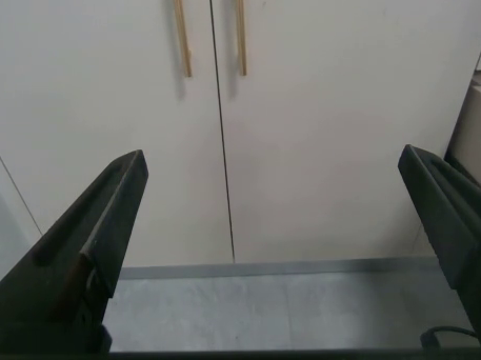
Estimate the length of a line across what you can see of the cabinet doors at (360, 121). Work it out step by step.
Actual span ~ 39.3 cm
Opposite edges: (224, 121), (455, 121)
Span in pixels = 455 - 224 = 231 px
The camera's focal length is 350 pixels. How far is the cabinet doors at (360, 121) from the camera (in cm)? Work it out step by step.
Distance from the camera = focal length * actual span / span in pixels = 350 * 39.3 / 231 = 59.5 cm
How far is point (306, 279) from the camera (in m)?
0.87
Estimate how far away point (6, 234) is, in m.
0.67
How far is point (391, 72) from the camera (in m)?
0.53
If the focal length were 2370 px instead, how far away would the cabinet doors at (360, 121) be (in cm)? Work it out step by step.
Distance from the camera = focal length * actual span / span in pixels = 2370 * 39.3 / 231 = 403.2 cm
